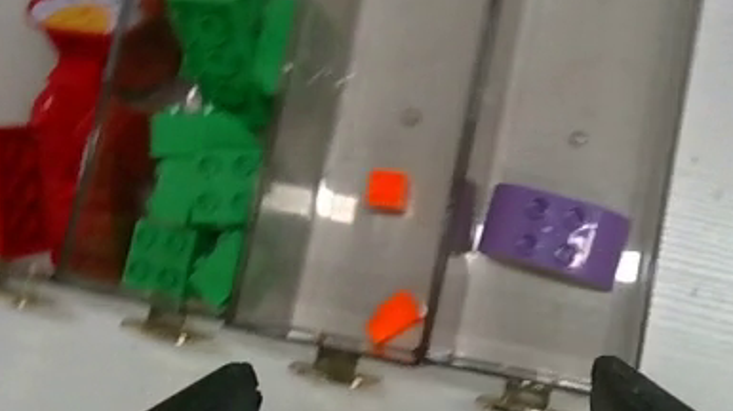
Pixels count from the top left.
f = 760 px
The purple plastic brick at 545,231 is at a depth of 317mm.
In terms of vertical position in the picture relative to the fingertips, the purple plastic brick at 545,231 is further up.
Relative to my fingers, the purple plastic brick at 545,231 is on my right.
